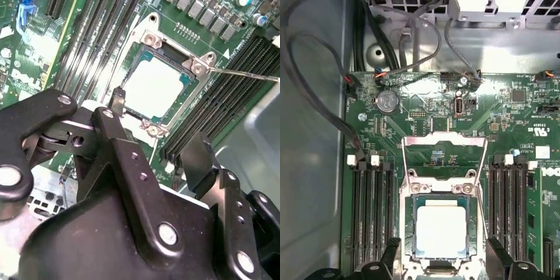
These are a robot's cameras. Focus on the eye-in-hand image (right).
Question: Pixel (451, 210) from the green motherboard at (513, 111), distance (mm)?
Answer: 108 mm

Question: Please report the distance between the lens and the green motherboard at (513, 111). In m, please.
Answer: 0.221 m

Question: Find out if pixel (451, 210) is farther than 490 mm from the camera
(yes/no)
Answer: no

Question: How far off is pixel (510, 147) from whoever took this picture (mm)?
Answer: 218 mm

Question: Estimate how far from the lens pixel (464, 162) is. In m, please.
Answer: 0.220 m

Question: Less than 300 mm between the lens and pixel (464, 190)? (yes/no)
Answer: yes

